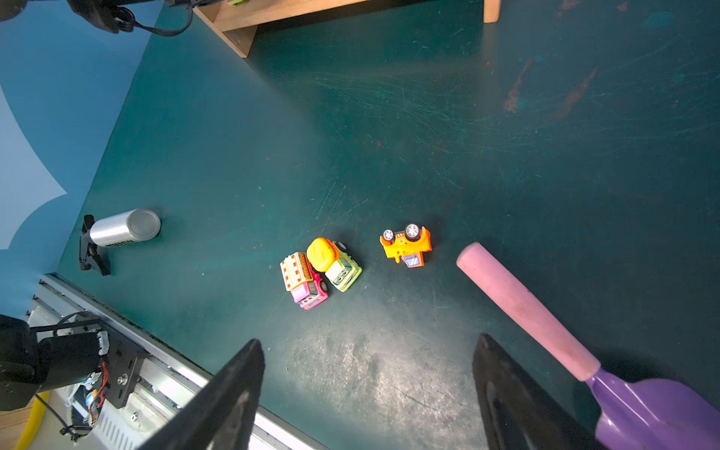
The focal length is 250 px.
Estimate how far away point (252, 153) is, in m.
0.372
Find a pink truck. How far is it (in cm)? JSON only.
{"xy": [306, 282], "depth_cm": 25.0}
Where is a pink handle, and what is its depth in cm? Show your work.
Pixel: (526, 308)
Opposite edges: (518, 324), (539, 301)
Size in the image = sqrt((539 - 518)^2 + (324 - 301)^2) = 31 px
Real size ≈ 2.1 cm
Depth = focal length * real size / size in the image = 250 * 2.1 / 31 = 16.9 cm
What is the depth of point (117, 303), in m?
0.415
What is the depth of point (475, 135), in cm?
25.1
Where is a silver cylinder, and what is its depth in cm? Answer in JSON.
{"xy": [125, 228], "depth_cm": 37.5}
